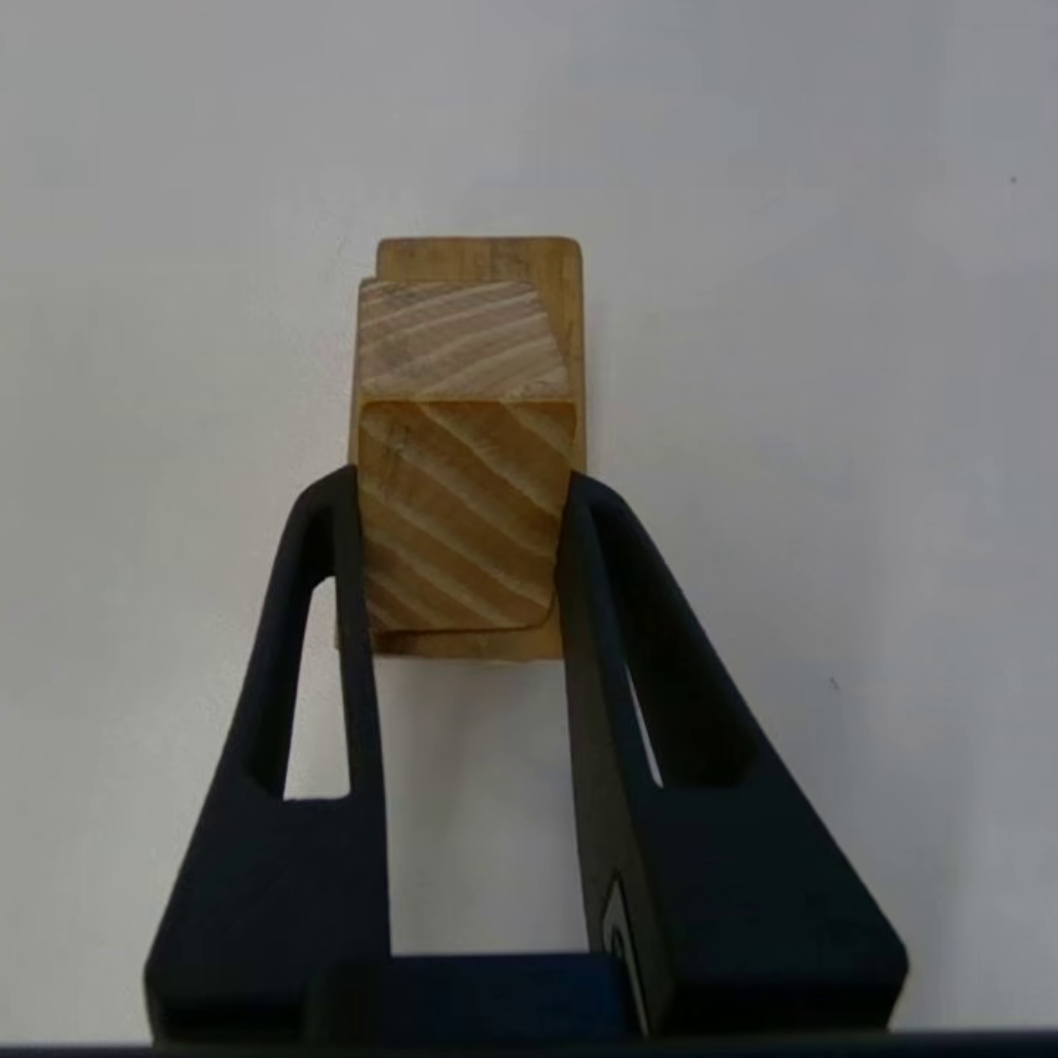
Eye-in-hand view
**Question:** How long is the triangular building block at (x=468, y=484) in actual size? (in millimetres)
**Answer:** 45

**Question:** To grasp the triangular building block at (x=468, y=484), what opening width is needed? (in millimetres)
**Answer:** 26

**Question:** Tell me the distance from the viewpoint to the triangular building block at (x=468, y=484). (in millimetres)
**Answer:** 116

